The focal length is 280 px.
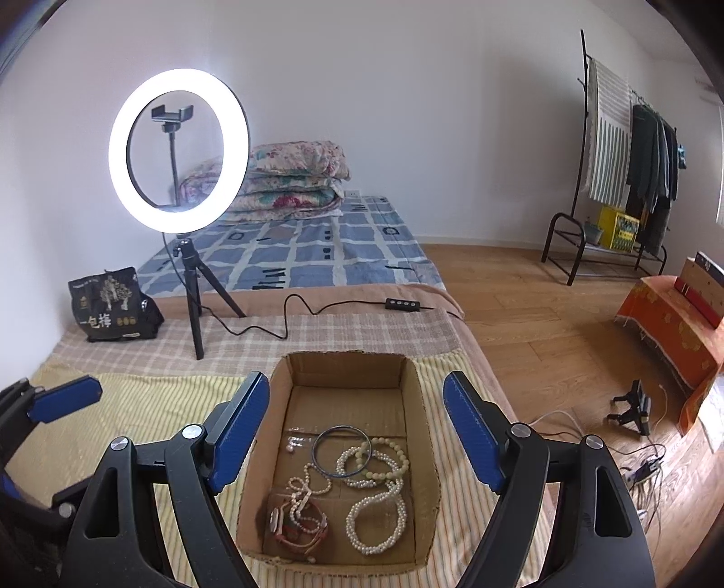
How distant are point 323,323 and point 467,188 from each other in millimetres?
1475

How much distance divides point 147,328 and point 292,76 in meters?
1.473

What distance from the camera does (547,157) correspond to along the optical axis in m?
1.374

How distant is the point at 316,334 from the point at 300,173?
2.509 ft

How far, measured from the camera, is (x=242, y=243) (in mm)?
895

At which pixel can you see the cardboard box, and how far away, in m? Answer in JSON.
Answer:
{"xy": [418, 407], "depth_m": 0.293}

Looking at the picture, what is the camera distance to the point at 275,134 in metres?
1.323

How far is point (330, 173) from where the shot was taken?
3.267 feet

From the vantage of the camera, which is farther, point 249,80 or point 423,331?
point 249,80

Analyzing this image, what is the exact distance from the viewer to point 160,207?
0.346 meters

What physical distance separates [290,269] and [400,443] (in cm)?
54.5

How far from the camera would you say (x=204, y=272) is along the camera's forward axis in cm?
43.8

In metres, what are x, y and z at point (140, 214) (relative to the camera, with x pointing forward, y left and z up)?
(0.336, 0.350, 0.141)

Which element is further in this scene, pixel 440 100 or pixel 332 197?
pixel 440 100

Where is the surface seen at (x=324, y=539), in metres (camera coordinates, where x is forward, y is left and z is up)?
(0.200, 0.032, -0.237)

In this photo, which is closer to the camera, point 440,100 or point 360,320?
point 360,320

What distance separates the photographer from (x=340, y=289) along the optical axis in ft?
1.997

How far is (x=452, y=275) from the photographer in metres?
1.374
